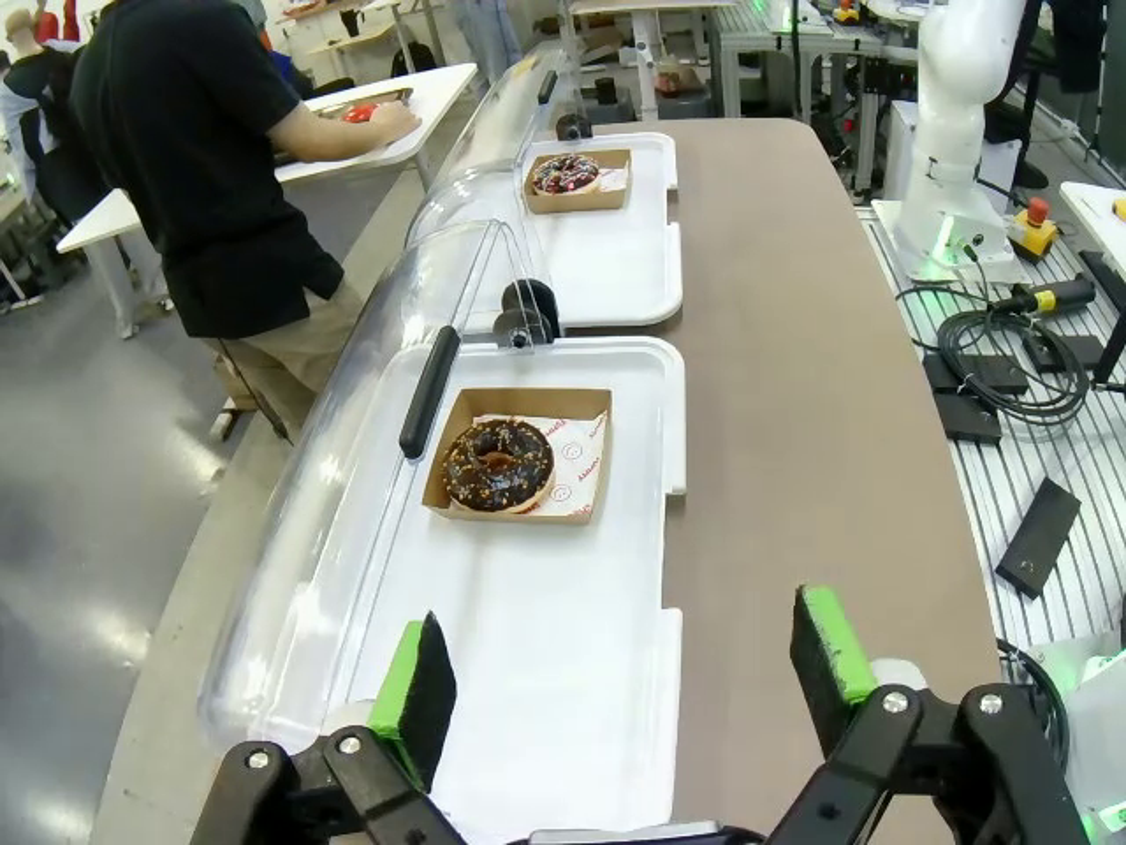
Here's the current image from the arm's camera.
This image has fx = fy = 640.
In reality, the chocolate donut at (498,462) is 9.1 centimetres wide.
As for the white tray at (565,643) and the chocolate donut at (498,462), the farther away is the chocolate donut.
